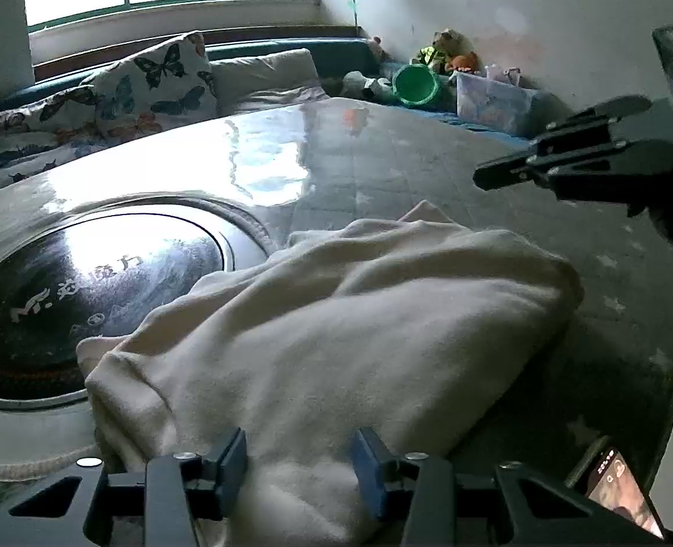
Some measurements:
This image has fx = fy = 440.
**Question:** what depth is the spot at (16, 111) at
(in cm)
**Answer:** The camera is 126.3 cm from the spot at (16, 111).

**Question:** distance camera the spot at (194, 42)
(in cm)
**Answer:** About 167.5 cm from the camera.

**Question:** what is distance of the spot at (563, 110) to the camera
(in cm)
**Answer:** Roughly 180.0 cm.

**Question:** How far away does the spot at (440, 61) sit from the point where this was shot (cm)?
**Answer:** Close to 214.3 cm.

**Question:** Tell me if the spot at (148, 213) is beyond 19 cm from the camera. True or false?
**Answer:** true

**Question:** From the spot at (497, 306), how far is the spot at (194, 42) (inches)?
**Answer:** Best guess: 76.1 in.

